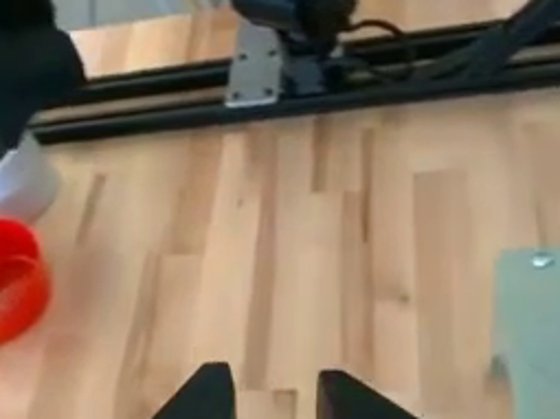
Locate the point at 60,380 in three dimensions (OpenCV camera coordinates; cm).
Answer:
(-18.2, 14.1, 56.5)

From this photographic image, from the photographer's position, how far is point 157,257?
24.53 inches

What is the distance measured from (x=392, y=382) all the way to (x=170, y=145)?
1.084 ft

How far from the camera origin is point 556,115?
0.629 metres

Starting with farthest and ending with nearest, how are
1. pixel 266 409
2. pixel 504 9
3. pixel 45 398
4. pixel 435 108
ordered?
pixel 504 9 → pixel 435 108 → pixel 45 398 → pixel 266 409

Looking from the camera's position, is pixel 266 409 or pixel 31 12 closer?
pixel 31 12

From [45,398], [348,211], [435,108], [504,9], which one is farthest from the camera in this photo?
[504,9]

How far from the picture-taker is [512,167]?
60.4 centimetres

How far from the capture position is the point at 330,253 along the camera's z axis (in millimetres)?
589

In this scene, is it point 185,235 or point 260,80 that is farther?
point 260,80

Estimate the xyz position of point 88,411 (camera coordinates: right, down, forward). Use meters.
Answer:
(-0.152, 0.160, 0.543)

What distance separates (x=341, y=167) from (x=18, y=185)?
298 millimetres

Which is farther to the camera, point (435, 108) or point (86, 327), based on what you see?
point (435, 108)

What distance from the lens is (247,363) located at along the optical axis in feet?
1.778

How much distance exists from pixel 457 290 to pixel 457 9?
322 millimetres

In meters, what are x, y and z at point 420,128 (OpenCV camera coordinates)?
(0.122, -0.070, 0.652)

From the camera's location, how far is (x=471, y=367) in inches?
19.91

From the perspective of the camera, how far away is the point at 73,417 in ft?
1.775

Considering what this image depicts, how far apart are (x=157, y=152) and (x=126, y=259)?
0.127 metres

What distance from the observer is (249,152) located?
2.220ft

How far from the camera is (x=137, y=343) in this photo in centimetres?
57.2

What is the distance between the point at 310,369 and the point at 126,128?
332mm

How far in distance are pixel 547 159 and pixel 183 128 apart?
0.334 meters
